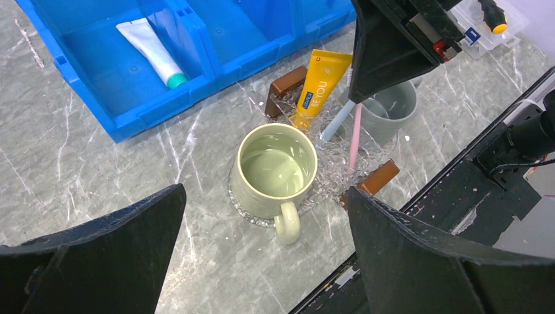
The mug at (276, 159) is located 24.9cm from the end effector's fingertips.
